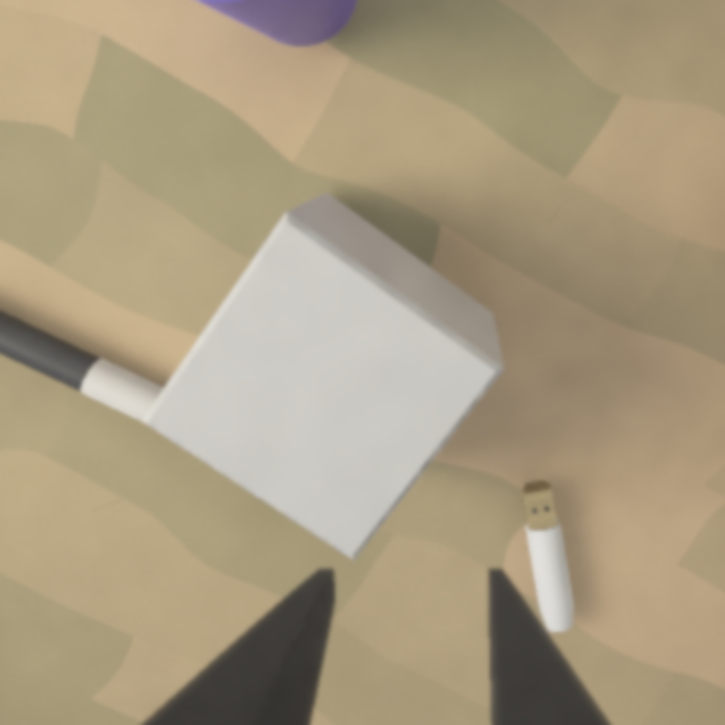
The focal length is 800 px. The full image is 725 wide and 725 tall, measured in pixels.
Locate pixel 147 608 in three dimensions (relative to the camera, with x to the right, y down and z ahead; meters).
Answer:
(-0.065, 0.075, 0.262)

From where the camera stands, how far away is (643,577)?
0.242m

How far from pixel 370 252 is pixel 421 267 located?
29 millimetres

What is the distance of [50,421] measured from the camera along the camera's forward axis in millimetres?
248

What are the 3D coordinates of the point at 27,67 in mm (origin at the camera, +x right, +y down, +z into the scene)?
(-88, -78, 219)

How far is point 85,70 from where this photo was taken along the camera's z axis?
218 mm

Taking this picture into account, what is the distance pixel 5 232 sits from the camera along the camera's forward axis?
23.3cm

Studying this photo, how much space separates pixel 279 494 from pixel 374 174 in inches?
3.53

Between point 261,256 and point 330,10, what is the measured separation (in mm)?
62

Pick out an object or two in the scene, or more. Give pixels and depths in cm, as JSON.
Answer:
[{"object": "block", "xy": [332, 374], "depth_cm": 17.4}, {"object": "plug", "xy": [548, 557], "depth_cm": 23.2}, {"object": "pen", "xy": [45, 352], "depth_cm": 23.0}]

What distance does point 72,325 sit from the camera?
23.8 centimetres

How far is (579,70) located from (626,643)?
0.174 metres

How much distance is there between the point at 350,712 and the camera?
26.6 cm

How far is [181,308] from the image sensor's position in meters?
0.233

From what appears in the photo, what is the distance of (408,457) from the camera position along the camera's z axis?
178 mm
